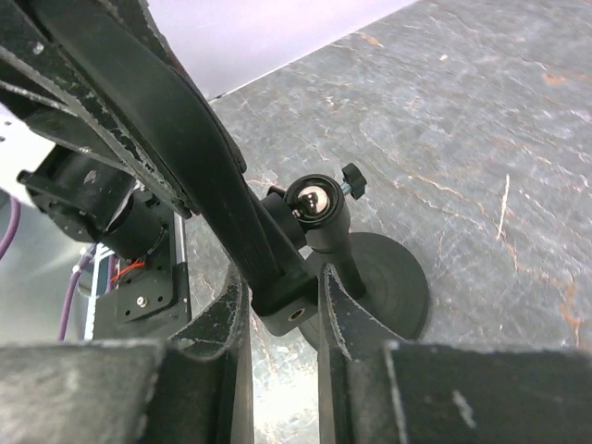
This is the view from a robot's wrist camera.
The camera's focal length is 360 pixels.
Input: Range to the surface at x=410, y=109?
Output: 417mm
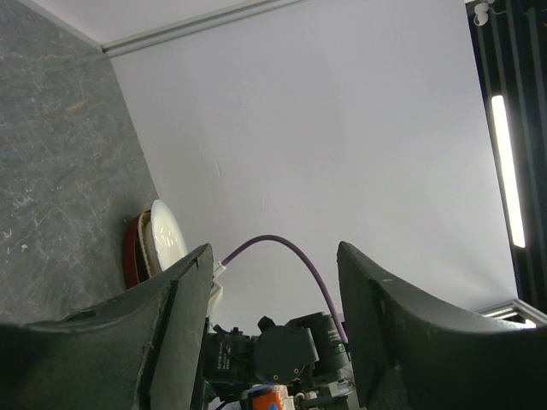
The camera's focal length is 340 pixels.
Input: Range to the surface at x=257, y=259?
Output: 960mm
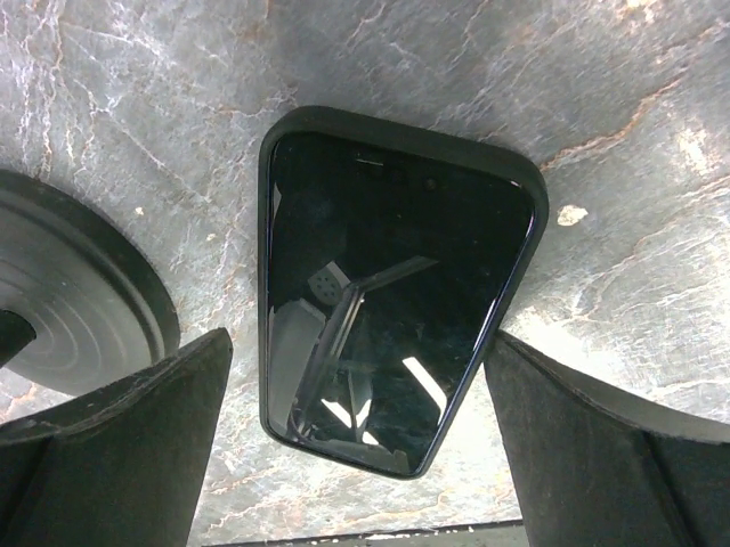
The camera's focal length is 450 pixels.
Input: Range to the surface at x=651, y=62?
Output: 94mm
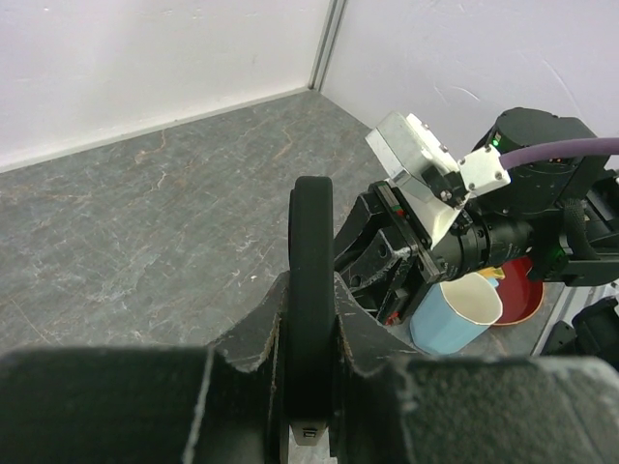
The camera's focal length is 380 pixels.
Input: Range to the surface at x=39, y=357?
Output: 35mm
